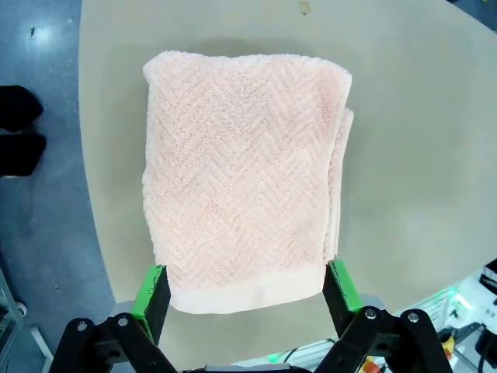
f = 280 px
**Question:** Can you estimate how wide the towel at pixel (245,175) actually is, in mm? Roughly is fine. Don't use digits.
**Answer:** One hundred ninety millimetres.

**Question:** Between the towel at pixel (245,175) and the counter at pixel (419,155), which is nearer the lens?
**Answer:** The towel.

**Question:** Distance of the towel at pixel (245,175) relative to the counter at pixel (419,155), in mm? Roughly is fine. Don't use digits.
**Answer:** Three hundred six millimetres.

